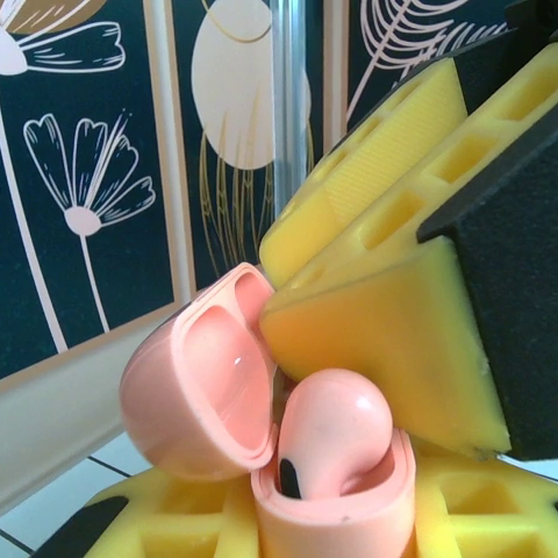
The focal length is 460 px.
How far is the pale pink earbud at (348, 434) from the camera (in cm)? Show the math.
True span ~ 1.5 cm
Opposite edges: (280, 434), (392, 434)
Span in the image = 392 - 280 = 112 px
Depth = focal length * true span / span in the image = 460 * 1.5 / 112 = 6.2 cm
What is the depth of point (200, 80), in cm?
60.9
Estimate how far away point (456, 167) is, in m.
0.06
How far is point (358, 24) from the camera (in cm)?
69.5
